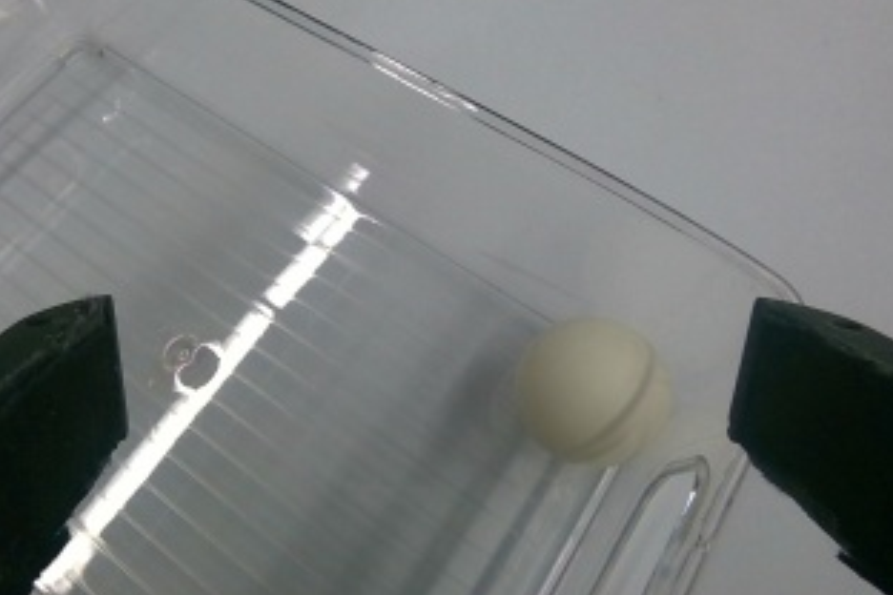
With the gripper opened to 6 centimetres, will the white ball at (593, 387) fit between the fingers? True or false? True.
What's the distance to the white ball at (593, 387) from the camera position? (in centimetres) 15.4 centimetres, roughly.
